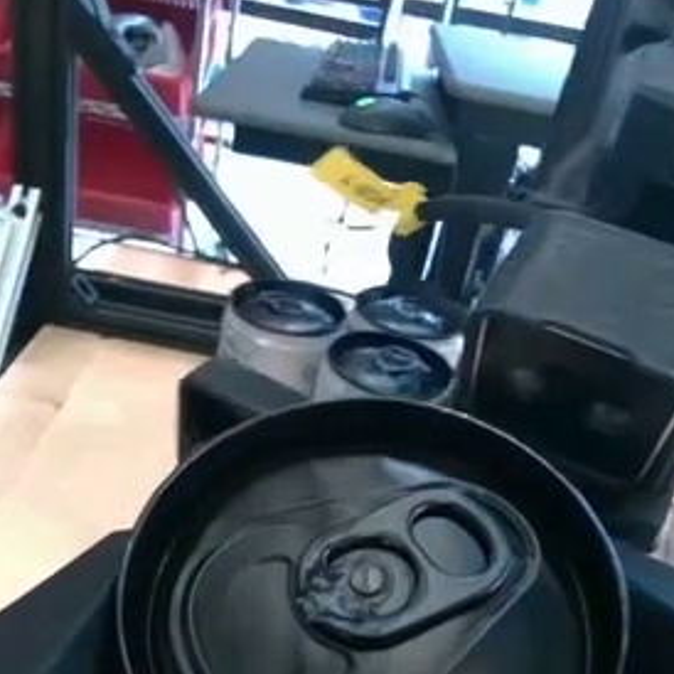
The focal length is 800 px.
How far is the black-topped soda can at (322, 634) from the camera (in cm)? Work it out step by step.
Actual size ≈ 5.5 cm
Edges: (119, 634), (626, 634)
Size in the image = 626 - 119 = 507 px
Depth = focal length * actual size / size in the image = 800 * 5.5 / 507 = 8.7 cm
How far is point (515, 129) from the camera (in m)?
1.019
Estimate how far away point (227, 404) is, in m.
0.202
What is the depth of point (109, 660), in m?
0.085
